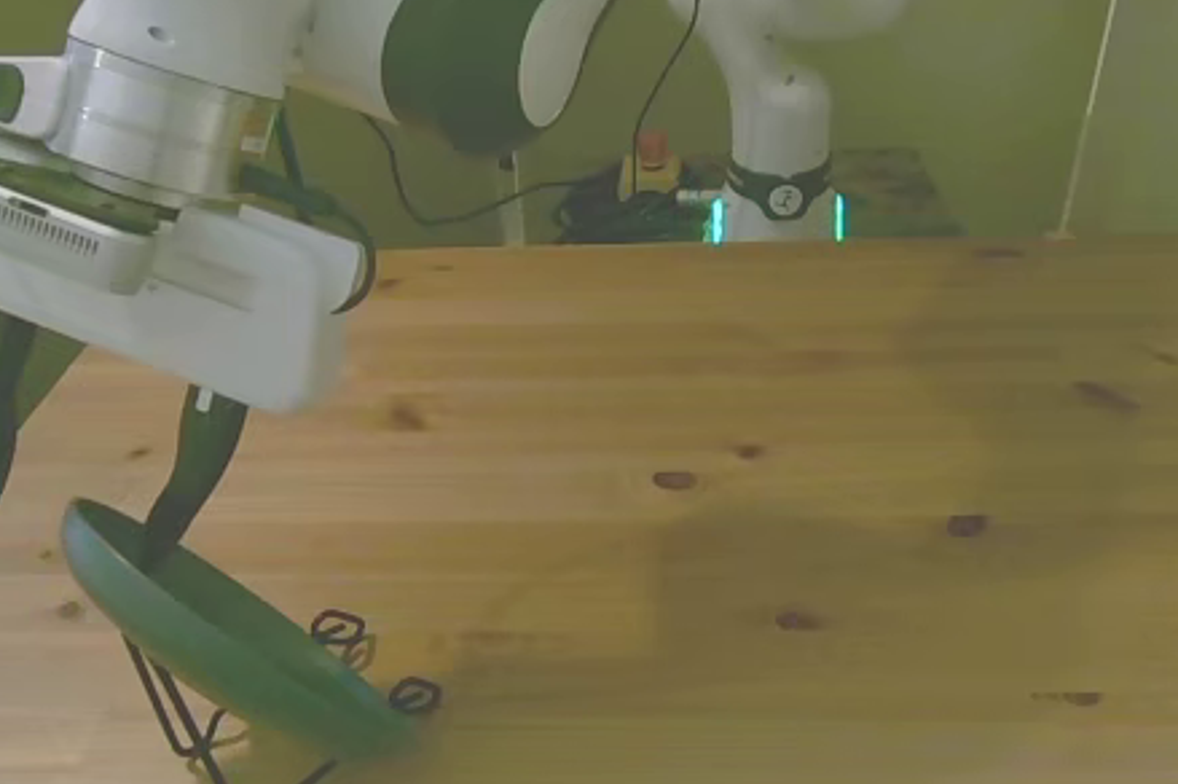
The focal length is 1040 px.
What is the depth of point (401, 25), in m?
0.448
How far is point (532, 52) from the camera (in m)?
0.450
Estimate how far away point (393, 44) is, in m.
0.452
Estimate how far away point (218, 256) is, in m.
0.434
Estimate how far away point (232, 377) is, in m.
0.436
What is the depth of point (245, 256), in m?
0.429
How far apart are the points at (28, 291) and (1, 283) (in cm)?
1.3
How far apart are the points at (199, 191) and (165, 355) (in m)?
0.072
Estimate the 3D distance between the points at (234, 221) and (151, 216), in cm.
3.4
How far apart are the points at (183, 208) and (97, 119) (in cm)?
4.7
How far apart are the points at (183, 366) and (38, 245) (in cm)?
8.2
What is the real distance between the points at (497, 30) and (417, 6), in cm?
3.7
